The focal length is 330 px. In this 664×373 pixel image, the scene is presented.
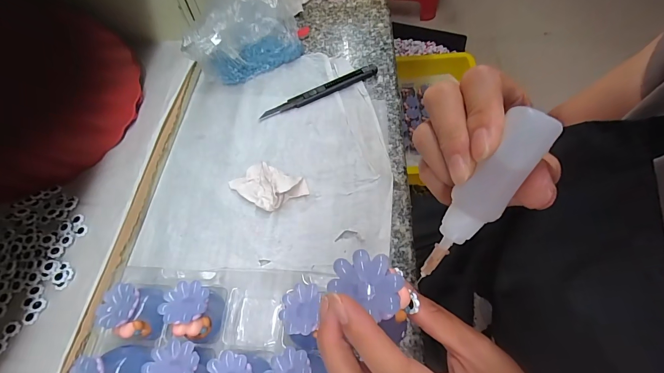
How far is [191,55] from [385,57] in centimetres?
26.2

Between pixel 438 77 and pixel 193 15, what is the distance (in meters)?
0.931

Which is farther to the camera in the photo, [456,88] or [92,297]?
[92,297]

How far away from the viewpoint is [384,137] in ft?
1.276

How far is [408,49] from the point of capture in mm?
1822

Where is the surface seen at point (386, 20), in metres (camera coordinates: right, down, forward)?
(0.087, -0.262, 0.518)

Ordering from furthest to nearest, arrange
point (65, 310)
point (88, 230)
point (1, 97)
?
point (1, 97)
point (88, 230)
point (65, 310)

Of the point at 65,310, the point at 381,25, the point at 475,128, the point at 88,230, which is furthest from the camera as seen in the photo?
the point at 381,25

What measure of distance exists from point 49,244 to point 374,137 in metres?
0.349

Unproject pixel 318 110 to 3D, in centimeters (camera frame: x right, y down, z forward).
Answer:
(-1.6, -9.5, 40.8)

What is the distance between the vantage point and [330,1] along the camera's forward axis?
1.835 ft

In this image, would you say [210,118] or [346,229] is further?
[210,118]

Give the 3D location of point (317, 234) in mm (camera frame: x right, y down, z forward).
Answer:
(-15, 48, 324)

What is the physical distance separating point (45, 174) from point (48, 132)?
48 millimetres

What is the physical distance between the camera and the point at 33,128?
1.190 feet

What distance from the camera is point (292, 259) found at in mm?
313

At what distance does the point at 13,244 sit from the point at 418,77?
1090 millimetres

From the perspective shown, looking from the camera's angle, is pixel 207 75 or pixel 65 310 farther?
pixel 207 75

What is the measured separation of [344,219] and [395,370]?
207 mm

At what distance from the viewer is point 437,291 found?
1.283 ft

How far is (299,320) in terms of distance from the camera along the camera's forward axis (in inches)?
9.57

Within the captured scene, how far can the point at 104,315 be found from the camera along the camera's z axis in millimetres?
259

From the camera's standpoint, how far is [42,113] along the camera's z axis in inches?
14.43
